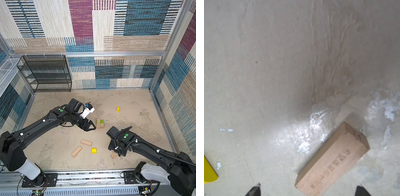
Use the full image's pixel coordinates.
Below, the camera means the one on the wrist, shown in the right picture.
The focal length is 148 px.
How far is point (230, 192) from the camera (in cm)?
18.2
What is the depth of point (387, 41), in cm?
9.9
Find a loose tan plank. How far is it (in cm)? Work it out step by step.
Pixel: (332, 160)
Opposite edges: (303, 193), (360, 131)
Size in the image = √((360 − 303)² + (193 − 131)²) = 84 px
True size ≈ 7.6 cm
Depth = focal length × true size / size in the image = 148 × 7.6 / 84 = 13.4 cm
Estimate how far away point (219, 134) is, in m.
0.153
